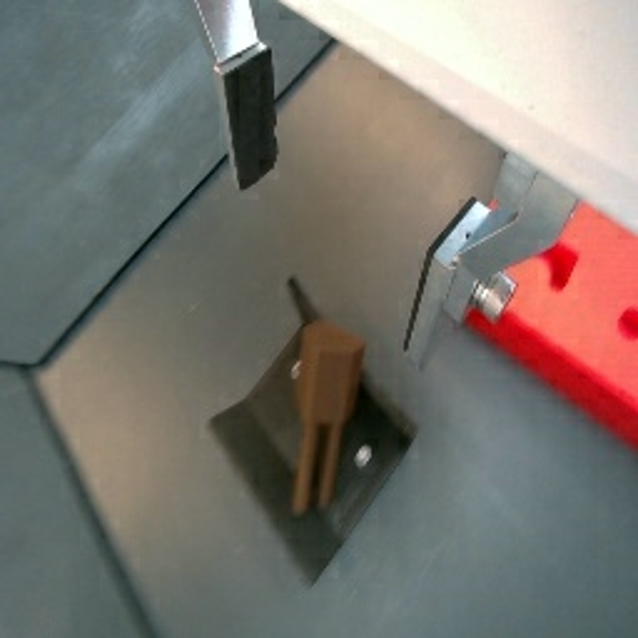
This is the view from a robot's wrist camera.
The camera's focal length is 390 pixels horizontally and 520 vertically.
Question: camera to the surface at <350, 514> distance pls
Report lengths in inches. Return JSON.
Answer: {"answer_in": 11.8}

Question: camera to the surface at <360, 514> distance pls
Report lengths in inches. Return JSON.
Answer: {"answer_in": 11.8}

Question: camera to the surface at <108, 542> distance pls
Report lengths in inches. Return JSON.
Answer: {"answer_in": 12.9}

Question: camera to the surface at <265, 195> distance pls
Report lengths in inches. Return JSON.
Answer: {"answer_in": 15.6}

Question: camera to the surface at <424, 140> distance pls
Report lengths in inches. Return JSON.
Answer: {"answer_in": 15.1}

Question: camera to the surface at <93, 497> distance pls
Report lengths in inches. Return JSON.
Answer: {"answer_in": 13.4}

